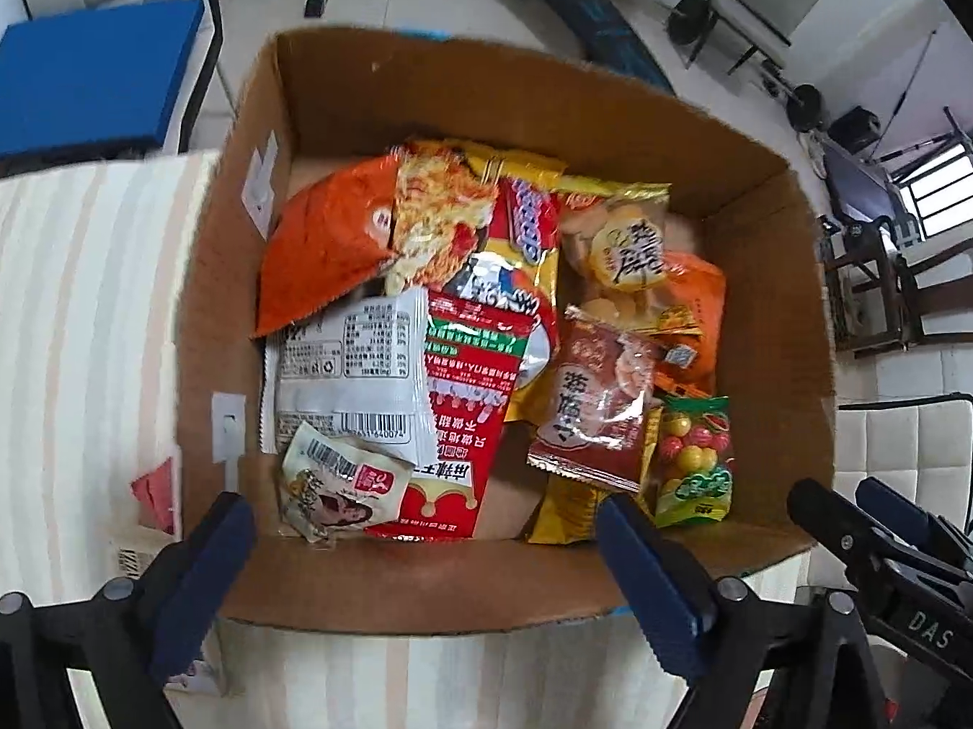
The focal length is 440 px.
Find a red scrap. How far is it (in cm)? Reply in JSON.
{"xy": [156, 493], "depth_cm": 21.1}
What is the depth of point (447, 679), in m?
0.236
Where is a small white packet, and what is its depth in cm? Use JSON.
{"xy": [340, 482], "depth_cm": 20.3}
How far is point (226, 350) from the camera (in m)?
0.176
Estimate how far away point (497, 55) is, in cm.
17.5
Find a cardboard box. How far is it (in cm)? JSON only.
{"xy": [772, 240], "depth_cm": 22.4}
